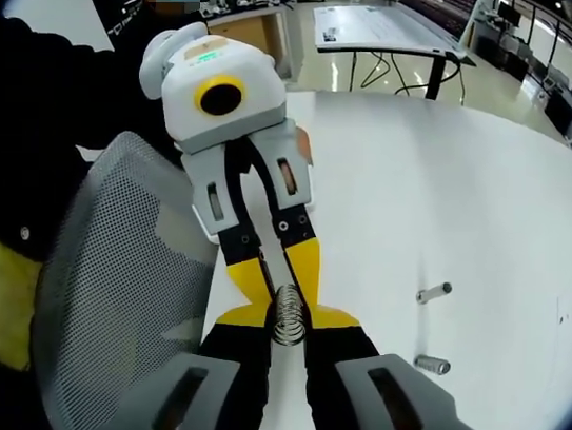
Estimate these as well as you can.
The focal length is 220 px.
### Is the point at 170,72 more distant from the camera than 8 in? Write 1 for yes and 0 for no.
0

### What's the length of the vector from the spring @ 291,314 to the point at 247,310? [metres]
0.024 m

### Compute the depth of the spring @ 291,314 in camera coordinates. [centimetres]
10.8 cm

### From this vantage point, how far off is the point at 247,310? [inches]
3.9 in

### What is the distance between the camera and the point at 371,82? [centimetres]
167.5 cm

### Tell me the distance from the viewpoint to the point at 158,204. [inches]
8.7 in

